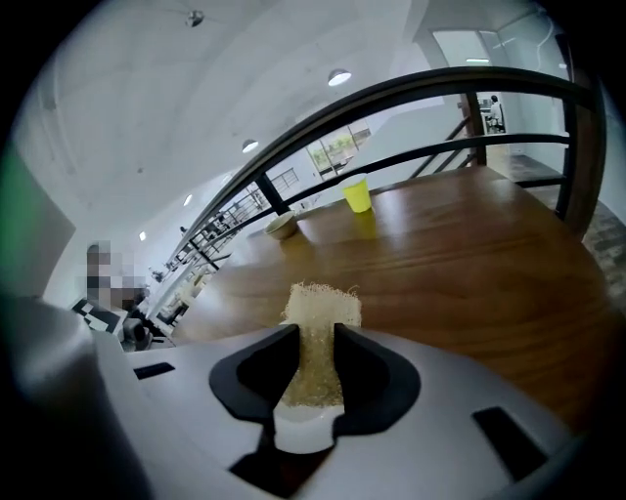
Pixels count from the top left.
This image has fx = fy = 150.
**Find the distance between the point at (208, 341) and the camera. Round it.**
26cm

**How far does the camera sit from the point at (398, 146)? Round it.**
143cm

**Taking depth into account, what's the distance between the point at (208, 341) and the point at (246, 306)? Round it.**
13cm

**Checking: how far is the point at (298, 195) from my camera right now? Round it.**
63cm

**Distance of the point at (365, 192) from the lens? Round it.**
32cm

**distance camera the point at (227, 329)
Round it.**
26cm

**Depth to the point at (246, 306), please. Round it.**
29cm

